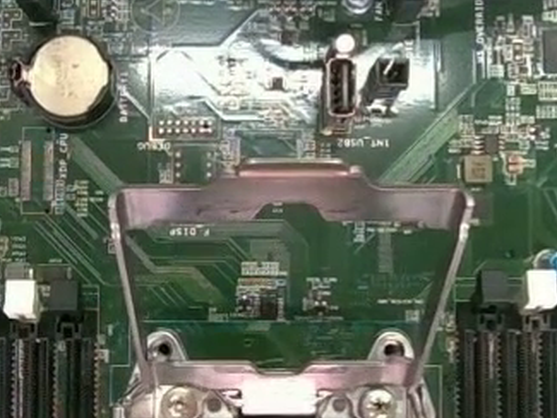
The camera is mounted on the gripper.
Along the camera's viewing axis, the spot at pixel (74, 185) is 16.6 centimetres out.
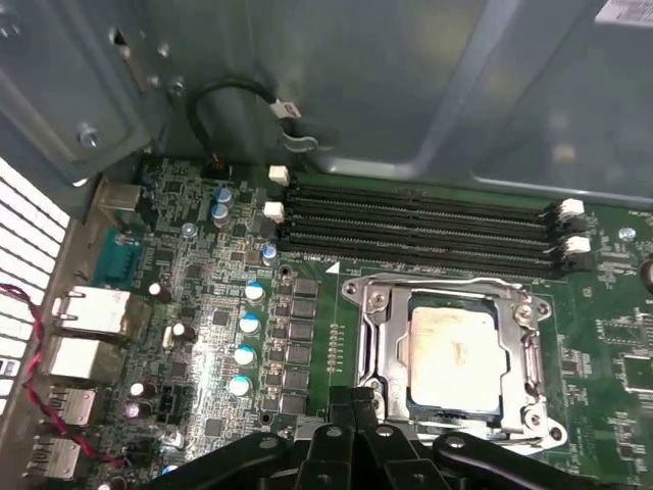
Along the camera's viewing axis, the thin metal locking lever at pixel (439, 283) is 19.6 centimetres out.
